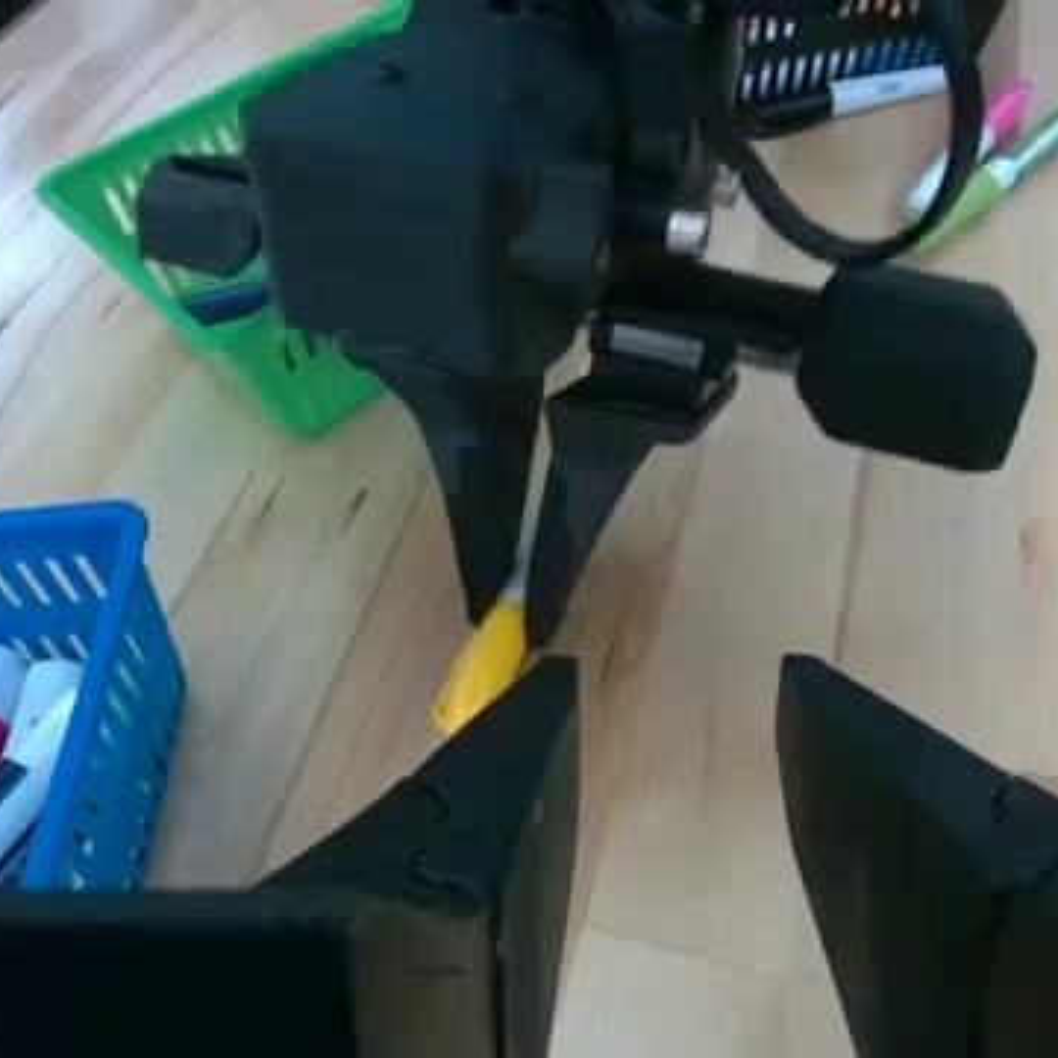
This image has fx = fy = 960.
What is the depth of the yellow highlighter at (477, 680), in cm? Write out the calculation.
Real span ≈ 3.4 cm
Edges: (442, 731), (524, 613)
Apparent span = √((524 − 442)² + (731 − 613)²) = 144 px
Depth = focal length × real span ÷ apparent span = 960 × 3.4 ÷ 144 = 22.7 cm
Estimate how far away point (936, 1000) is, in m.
0.069
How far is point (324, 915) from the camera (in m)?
0.035
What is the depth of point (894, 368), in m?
0.163
